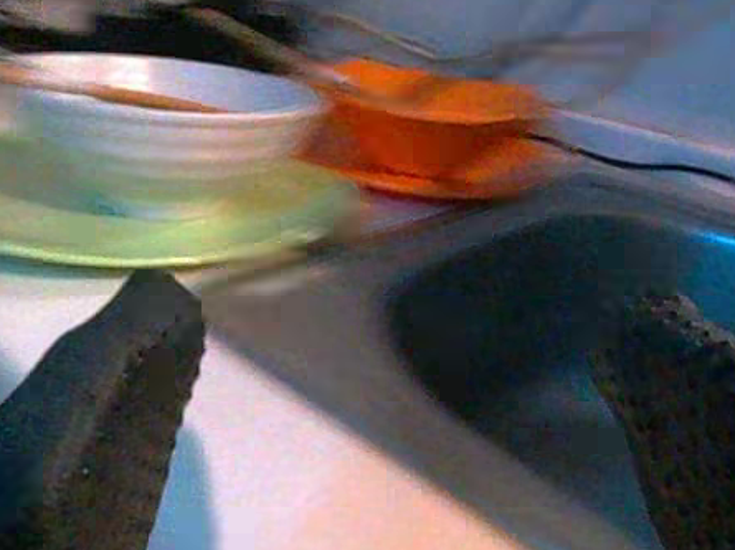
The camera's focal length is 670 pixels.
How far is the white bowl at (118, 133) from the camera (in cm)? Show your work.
Real span ≈ 12.8 cm
Edges: (20, 125), (295, 150)
Apparent span = sqrt((295 - 20)^2 + (150 - 125)^2) = 276 px
Depth = focal length * real span / apparent span = 670 * 12.8 / 276 = 31.1 cm
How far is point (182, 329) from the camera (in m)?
0.089
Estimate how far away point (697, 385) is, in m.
0.079
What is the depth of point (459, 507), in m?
0.191
